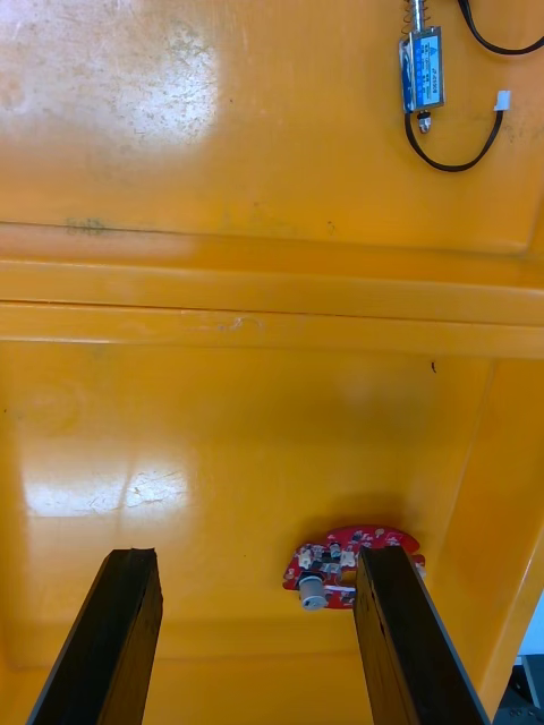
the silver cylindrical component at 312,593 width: 1.6 centimeters
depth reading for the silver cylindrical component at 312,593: 28.5 centimeters
